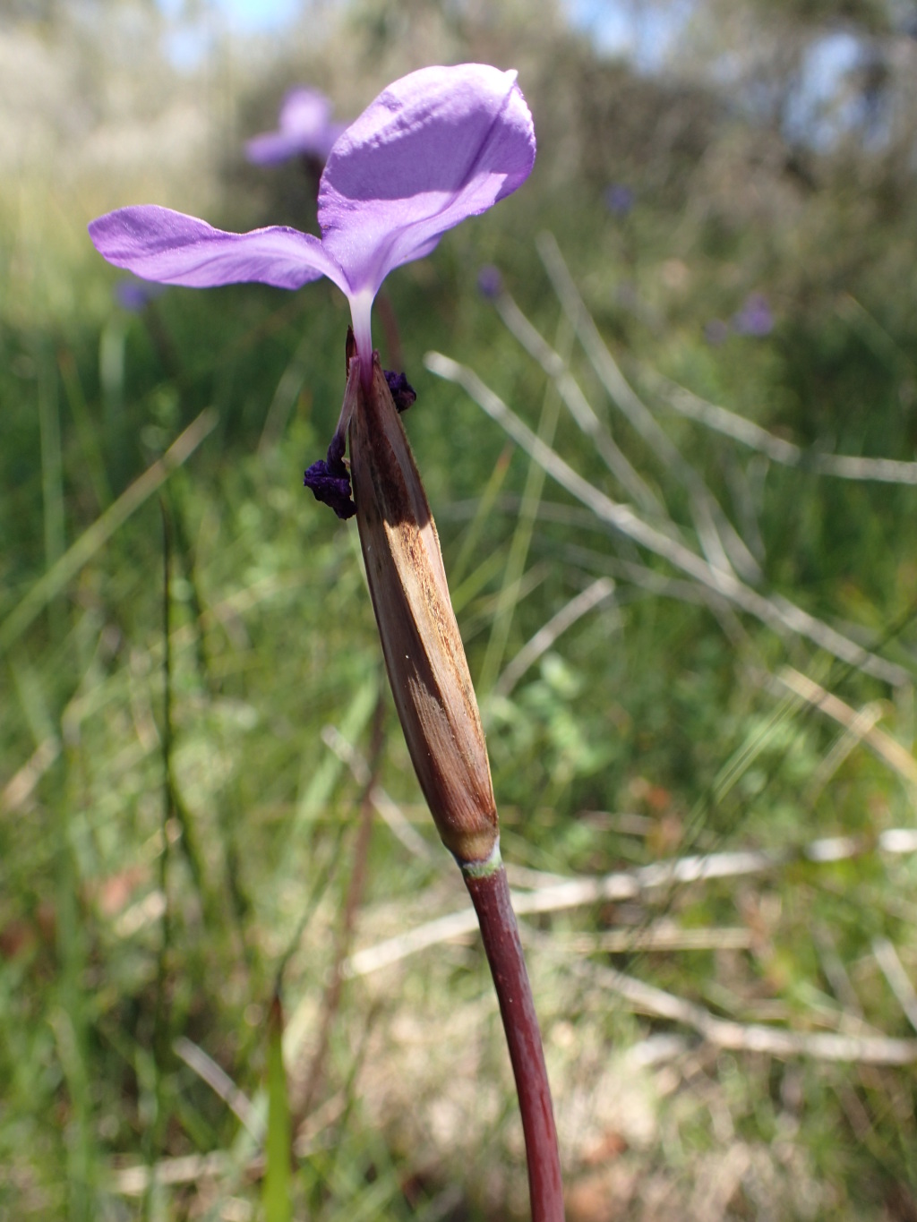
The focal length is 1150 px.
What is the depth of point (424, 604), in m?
0.10
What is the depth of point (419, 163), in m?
0.09
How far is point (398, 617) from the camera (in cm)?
10.1
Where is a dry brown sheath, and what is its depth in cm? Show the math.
Position in the image: (419, 625)
Edges: (357, 357), (475, 859)
Span in the image = √((475 − 357)² + (859 − 357)²) = 516 px
Real span ≈ 4.5 cm
Depth = focal length × real span ÷ span in the image = 1150 × 4.5 ÷ 516 = 10.0 cm
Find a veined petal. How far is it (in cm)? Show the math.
Position in the image: (209, 251)
Edges: (89, 234), (338, 268)
Span in the image = √((338 − 89)² + (268 − 234)²) = 251 px
Real span ≈ 2.2 cm
Depth = focal length × real span ÷ span in the image = 1150 × 2.2 ÷ 251 = 10.1 cm
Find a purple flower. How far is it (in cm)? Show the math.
Position in the image: (357, 196)
Edges: (144, 277), (529, 123)
Span in the image = √((529 − 144)² + (277 − 123)²) = 415 px
Real span ≈ 3.5 cm
Depth = focal length × real span ÷ span in the image = 1150 × 3.5 ÷ 415 = 9.7 cm
